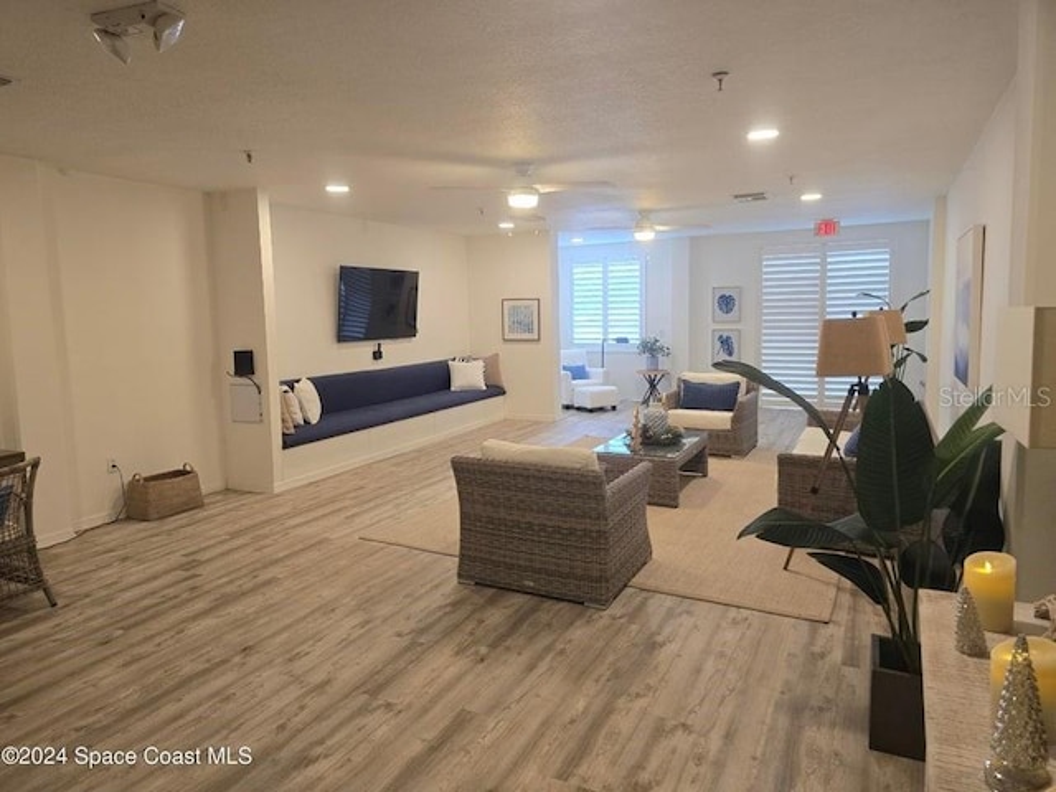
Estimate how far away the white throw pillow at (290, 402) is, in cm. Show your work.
Edge pixels: (284, 384), (298, 426)
Real size ≈ 41.7 cm
Size in the image = √((298 - 284)² + (426 - 384)²) = 44 px
Focal length ≈ 690 px
Depth = focal length × real size / size in the image = 690 × 41.7 / 44 = 653.9 cm
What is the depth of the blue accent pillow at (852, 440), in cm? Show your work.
Edge pixels: (856, 426), (850, 458)
Real size ≈ 22.6 cm
Size in the image = √((856 - 850)² + (458 - 426)²) = 33 px
Depth = focal length × real size / size in the image = 690 × 22.6 / 33 = 472.5 cm
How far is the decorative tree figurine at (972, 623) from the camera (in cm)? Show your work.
Edge pixels: (962, 586), (977, 658)
Real size ≈ 18.3 cm
Size in the image = √((977 - 962)² + (658 - 586)²) = 74 px
Depth = focal length × real size / size in the image = 690 × 18.3 / 74 = 170.6 cm
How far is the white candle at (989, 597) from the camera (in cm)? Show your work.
Edge pixels: (990, 551), (990, 632)
Real size ≈ 21.4 cm
Size in the image = 632 - 551 = 81 px
Depth = focal length × real size / size in the image = 690 × 21.4 / 81 = 182.3 cm
